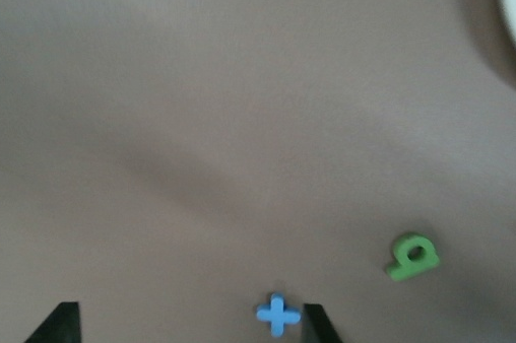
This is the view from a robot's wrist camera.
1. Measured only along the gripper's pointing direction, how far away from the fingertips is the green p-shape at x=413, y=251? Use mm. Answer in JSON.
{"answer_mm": 98}
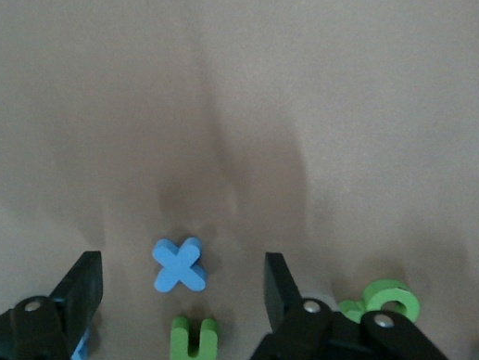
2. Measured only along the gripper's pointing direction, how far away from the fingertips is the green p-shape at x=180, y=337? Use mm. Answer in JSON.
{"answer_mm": 7}
